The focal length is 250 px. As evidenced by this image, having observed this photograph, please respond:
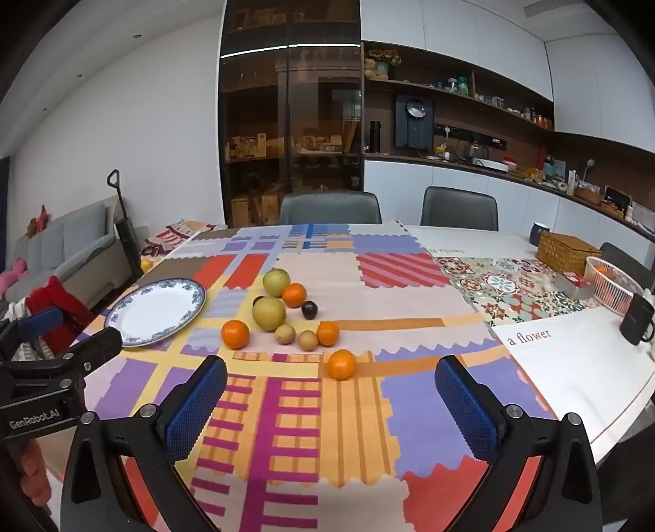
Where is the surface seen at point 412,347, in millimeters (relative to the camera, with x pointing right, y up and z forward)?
(112, -90, 330)

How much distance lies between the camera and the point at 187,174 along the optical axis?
1571mm

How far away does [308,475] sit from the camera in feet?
0.585

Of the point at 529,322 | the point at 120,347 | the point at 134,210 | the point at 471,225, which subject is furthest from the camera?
the point at 134,210

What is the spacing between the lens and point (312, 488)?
166 millimetres

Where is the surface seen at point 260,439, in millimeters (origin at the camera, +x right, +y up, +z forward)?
(-71, -157, 210)

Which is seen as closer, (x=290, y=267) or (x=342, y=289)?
(x=342, y=289)

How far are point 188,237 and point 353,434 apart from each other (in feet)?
5.425

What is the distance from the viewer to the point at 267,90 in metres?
1.151

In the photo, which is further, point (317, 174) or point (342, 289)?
point (317, 174)

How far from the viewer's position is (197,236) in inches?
31.13

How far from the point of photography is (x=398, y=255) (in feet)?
2.027

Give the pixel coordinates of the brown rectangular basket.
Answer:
[567,251]

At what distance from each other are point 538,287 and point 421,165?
3.283 ft

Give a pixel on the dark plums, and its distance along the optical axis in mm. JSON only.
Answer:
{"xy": [310, 309], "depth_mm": 380}

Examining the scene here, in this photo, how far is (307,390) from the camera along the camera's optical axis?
0.270 metres

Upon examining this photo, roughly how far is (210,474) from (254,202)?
1.571 meters

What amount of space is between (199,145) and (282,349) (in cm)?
183.0

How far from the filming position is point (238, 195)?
4.899 feet
